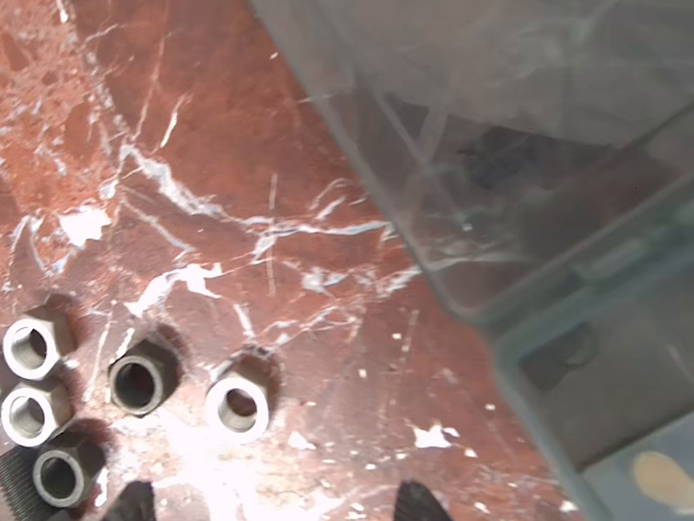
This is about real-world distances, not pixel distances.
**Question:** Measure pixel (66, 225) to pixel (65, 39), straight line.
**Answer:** Somewhere around 7.1cm.

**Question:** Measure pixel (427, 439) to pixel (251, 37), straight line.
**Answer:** Somewhere around 15.6cm.

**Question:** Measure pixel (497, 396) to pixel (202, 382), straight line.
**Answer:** Somewhere around 11.2cm.

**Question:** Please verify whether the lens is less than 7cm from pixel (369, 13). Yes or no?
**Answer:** no

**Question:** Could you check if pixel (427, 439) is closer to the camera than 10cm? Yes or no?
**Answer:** no

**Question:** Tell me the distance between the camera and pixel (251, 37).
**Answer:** I'd estimate 17.6cm.

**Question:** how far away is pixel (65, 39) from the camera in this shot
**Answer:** About 17.8cm from the camera.

